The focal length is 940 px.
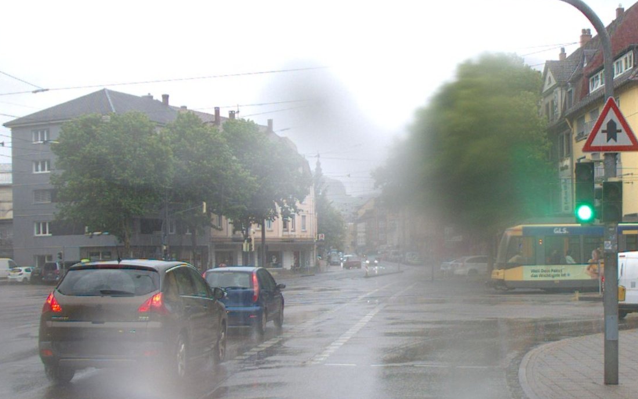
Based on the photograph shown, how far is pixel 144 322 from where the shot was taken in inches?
461

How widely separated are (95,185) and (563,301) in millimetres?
66772

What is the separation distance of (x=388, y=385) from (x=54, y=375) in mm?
4220

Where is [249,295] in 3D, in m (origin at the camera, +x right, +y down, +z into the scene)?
(-1.52, 1.99, 20.49)

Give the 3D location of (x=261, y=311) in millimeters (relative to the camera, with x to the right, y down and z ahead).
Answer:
(-1253, 2325, 20467)

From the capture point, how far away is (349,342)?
18.9m

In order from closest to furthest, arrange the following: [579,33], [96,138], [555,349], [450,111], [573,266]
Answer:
[579,33], [555,349], [573,266], [450,111], [96,138]

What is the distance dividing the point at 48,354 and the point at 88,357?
0.50m

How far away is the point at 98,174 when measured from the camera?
250 feet

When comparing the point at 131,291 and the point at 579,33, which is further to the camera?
the point at 131,291

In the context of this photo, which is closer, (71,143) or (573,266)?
(573,266)

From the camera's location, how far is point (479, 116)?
61.9m

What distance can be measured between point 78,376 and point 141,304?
1.12 meters

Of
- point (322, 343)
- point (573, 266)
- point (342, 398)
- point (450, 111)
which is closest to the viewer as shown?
point (342, 398)

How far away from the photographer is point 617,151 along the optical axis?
41.6 ft

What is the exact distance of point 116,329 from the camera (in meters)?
11.7

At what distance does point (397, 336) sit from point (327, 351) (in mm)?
3249

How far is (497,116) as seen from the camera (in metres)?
60.1

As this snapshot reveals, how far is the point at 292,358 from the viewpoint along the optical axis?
1594cm

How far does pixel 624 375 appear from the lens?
43.6ft

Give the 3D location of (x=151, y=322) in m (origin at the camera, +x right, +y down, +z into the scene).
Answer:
(-2.07, 1.46, 11.75)

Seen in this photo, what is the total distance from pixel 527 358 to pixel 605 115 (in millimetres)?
4859

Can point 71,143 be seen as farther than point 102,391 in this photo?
Yes
